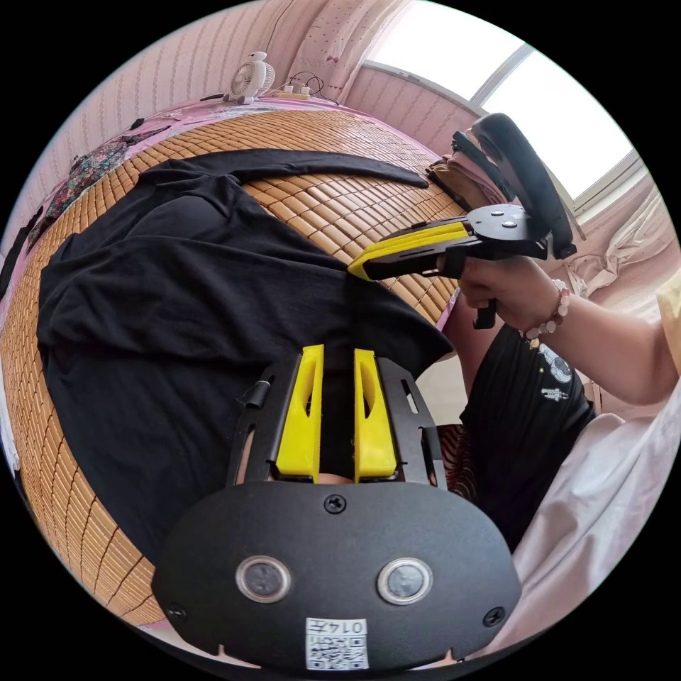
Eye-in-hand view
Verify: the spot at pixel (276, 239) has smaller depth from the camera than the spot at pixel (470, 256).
nope
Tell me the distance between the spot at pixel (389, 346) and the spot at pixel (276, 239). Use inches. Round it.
7
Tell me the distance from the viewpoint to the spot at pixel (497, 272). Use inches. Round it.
4
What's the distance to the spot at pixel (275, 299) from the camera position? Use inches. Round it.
7
